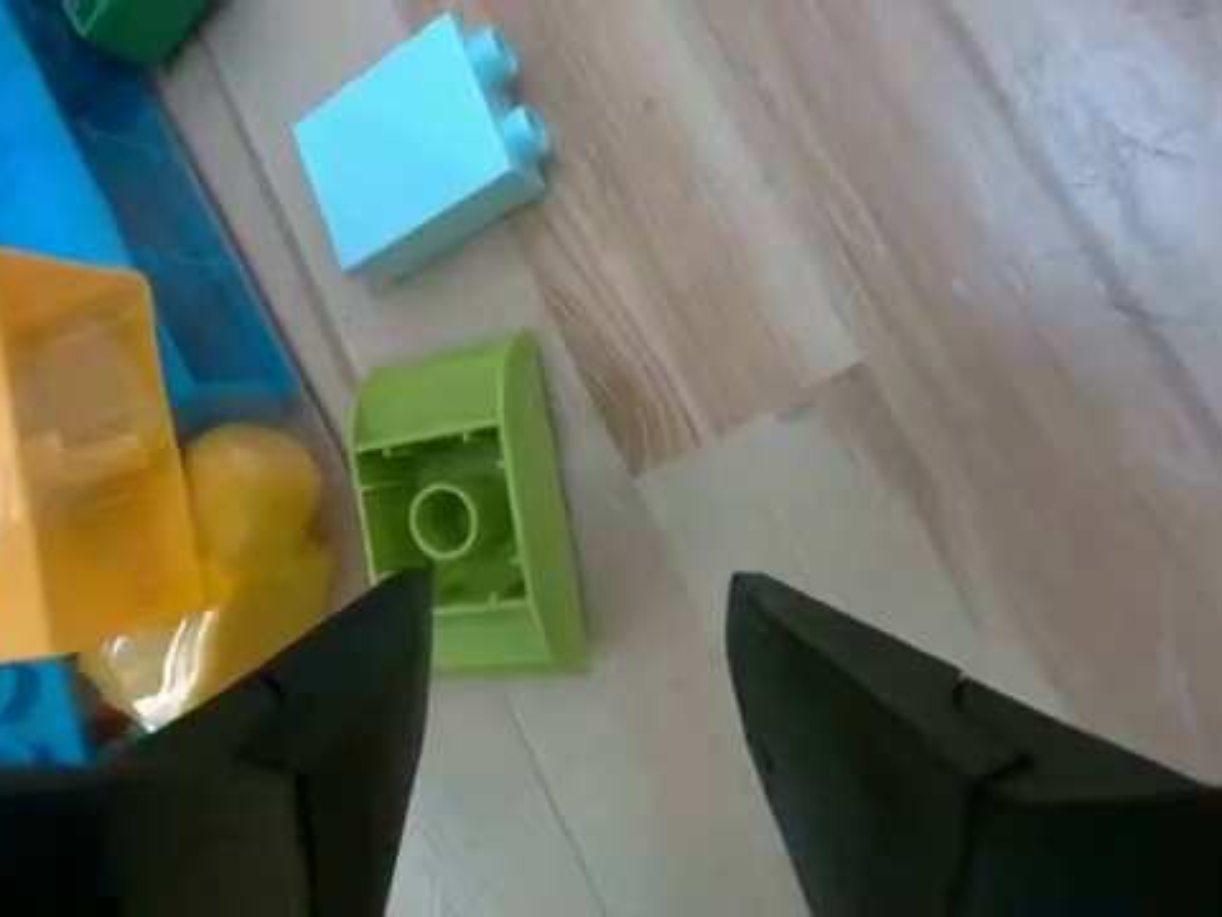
(1) Could you tell me the width of the pale blue brick seen at (421,146)?
A) 3.1 inches
B) 1.7 inches
Solution: B)
(2) how far between the pale blue brick seen at (421,146) and the green brick seen at (467,523)
A) 1.3 inches
B) 0.6 inches
C) 2.7 inches
Solution: C)
